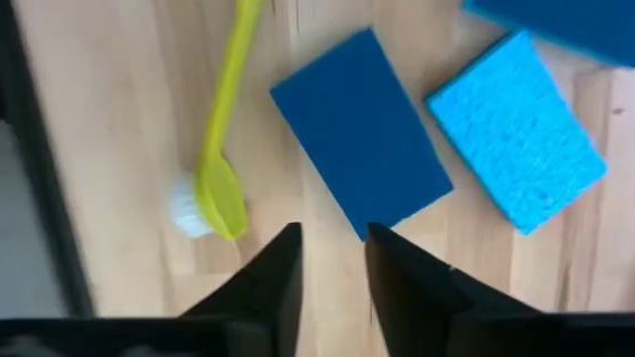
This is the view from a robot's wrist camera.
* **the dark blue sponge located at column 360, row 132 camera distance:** 20.2cm
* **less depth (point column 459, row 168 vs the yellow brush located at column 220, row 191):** the yellow brush located at column 220, row 191
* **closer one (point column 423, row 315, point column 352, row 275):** point column 423, row 315
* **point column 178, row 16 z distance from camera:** 18.9cm
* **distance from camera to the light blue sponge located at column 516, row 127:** 20.8cm
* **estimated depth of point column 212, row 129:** 19.8cm
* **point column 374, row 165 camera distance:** 20.7cm
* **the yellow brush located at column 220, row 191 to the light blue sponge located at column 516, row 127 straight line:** 16.9cm
